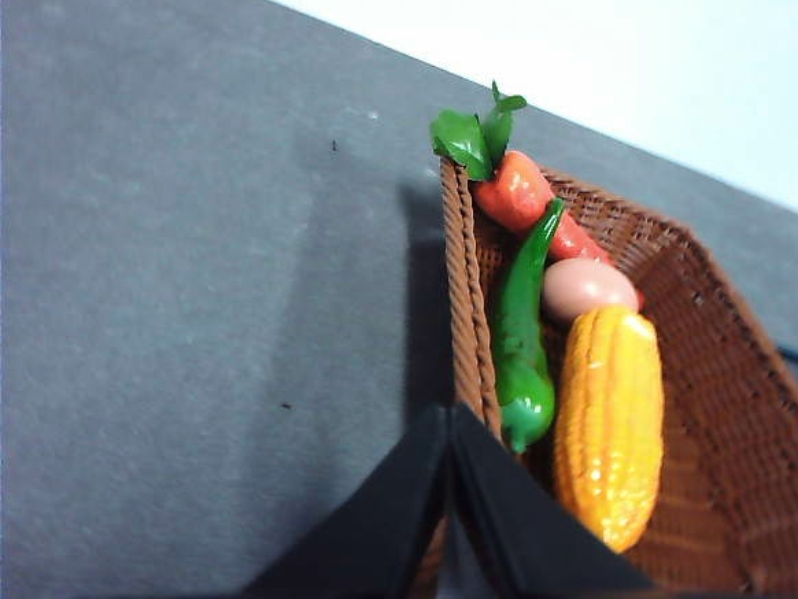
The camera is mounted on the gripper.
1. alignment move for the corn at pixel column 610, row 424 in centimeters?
6.4 to the right / 7.5 down
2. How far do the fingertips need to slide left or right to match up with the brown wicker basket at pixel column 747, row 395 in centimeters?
16.0 to the right
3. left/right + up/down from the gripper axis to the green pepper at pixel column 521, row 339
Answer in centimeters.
3.4 to the right / 6.4 down
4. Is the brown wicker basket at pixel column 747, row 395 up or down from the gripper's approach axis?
down
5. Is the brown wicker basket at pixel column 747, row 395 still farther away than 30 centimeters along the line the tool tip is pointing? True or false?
False
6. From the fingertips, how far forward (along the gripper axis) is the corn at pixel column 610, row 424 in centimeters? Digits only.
10.9
